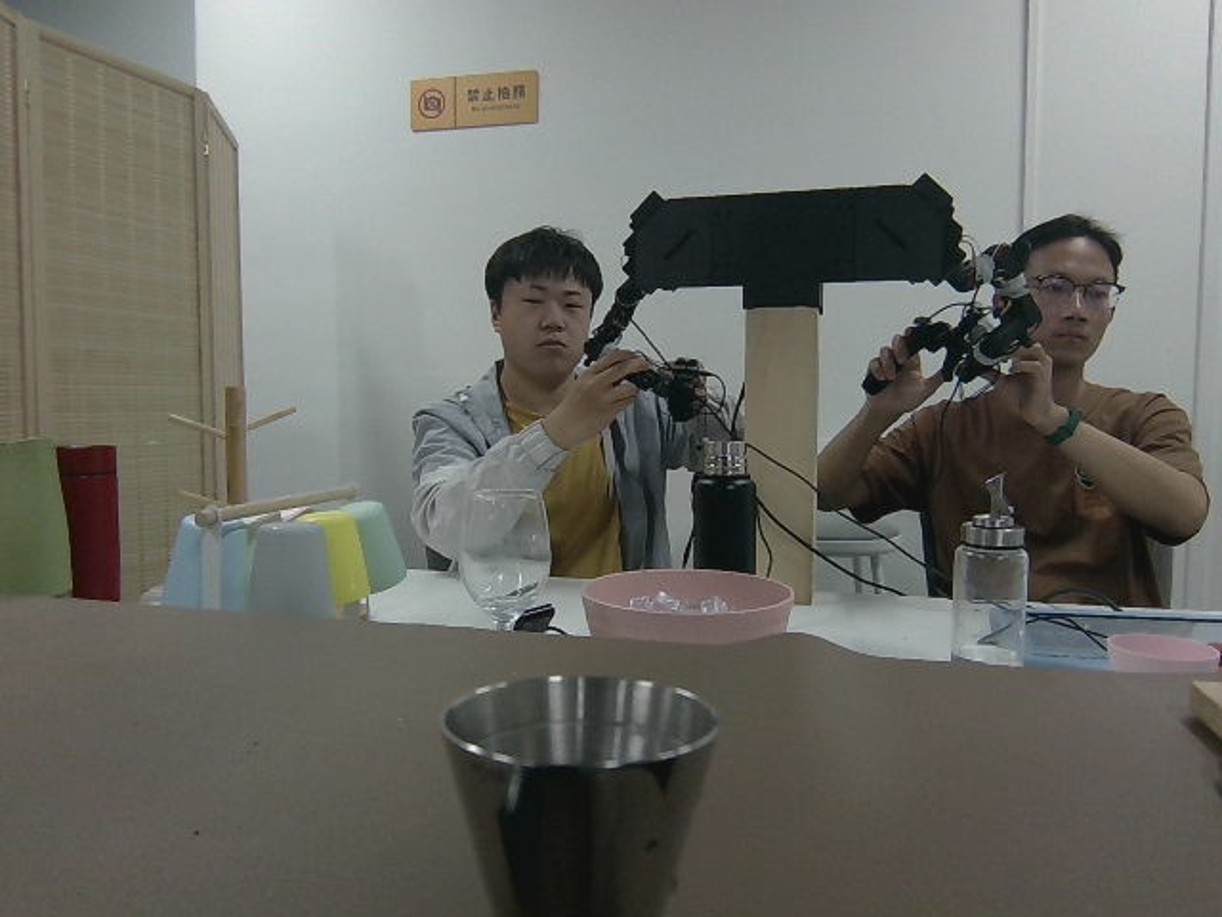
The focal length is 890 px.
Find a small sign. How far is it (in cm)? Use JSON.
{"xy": [482, 100], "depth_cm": 259.7}
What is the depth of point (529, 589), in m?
0.730
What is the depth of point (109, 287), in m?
1.709
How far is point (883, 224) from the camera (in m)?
1.128
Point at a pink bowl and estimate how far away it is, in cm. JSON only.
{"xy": [613, 612], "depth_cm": 75.1}
